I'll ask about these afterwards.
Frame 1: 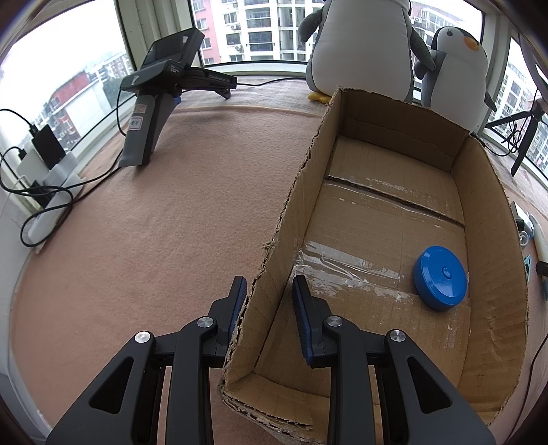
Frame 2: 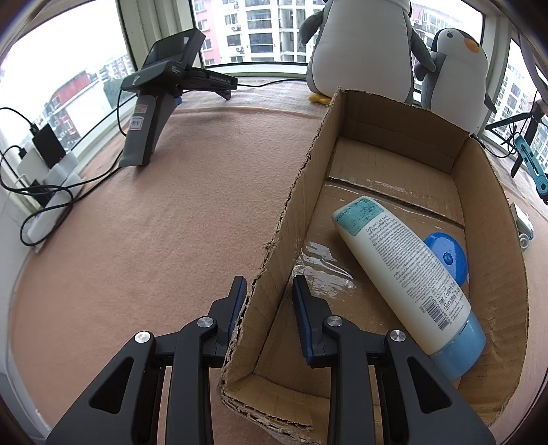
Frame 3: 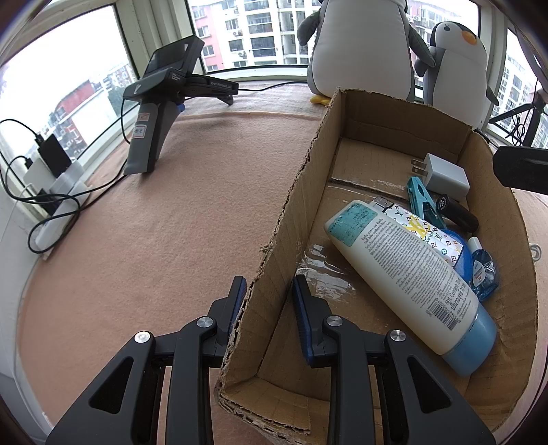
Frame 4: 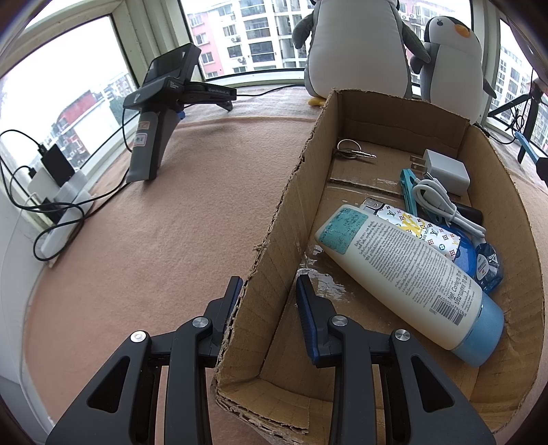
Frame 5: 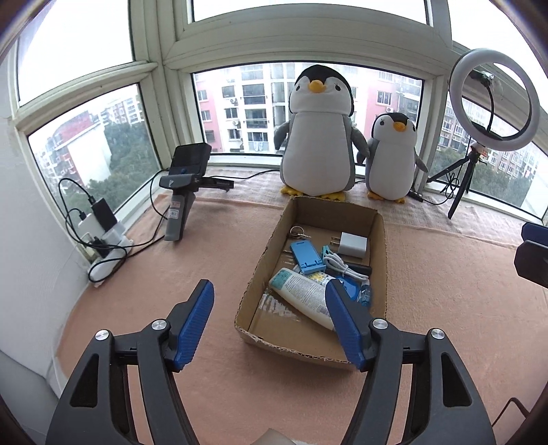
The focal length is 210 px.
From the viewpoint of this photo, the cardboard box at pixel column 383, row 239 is 289 millimetres away.
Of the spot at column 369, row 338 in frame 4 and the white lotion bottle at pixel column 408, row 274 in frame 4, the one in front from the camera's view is the spot at column 369, row 338 in frame 4.
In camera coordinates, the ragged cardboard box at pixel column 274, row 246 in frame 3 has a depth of 82 millimetres.
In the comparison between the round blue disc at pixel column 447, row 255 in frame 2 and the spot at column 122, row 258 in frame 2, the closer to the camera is the round blue disc at pixel column 447, row 255 in frame 2.
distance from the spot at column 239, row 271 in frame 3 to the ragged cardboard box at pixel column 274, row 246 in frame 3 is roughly 70 millimetres
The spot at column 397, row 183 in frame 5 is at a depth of 418 millimetres.
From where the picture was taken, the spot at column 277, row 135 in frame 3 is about 235 millimetres away.
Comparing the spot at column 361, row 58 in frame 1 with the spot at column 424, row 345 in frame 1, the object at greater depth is the spot at column 361, row 58 in frame 1.
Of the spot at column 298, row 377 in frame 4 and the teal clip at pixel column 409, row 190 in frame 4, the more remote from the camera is the teal clip at pixel column 409, row 190 in frame 4.
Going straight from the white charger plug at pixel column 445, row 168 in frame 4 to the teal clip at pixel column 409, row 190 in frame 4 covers 51 millimetres.
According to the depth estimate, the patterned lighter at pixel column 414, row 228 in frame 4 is 117 millimetres from the camera.
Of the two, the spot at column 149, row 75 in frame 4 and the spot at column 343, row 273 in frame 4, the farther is the spot at column 149, row 75 in frame 4.
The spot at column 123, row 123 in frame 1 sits 308 millimetres from the camera.
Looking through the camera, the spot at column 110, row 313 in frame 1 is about 126 millimetres away.
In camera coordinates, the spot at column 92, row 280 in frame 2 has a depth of 140 millimetres.
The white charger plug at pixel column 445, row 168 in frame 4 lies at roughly 134 millimetres from the camera.
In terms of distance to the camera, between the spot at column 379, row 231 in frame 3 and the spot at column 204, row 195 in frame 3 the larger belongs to the spot at column 204, row 195 in frame 3.
